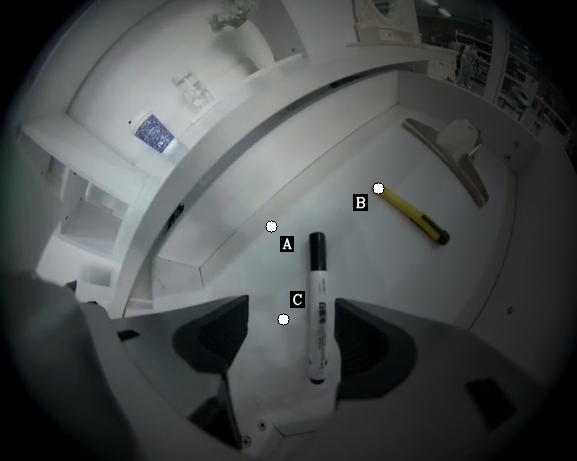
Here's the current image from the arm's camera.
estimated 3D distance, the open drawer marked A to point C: 11.1 cm
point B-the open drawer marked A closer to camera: Point B
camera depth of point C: 12.6 cm
